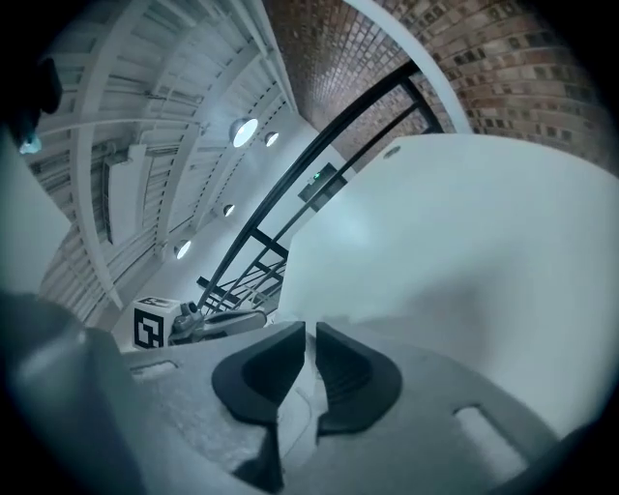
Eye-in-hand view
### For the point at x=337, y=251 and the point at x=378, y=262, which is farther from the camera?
It's the point at x=337, y=251.

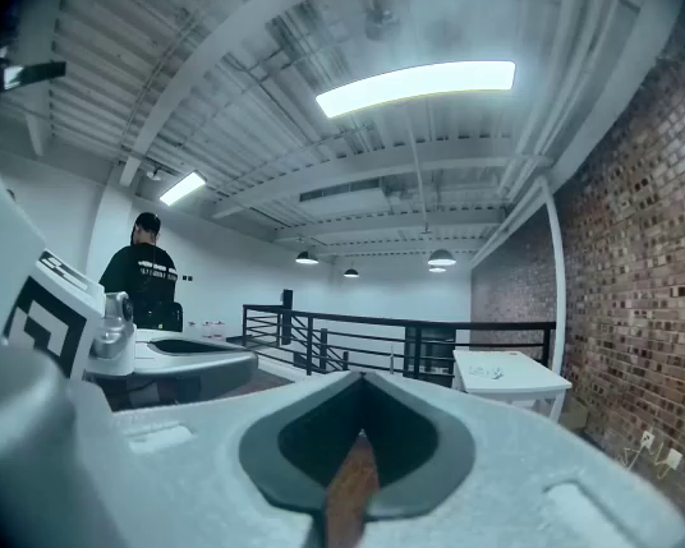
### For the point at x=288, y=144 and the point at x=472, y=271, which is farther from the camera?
It's the point at x=472, y=271.

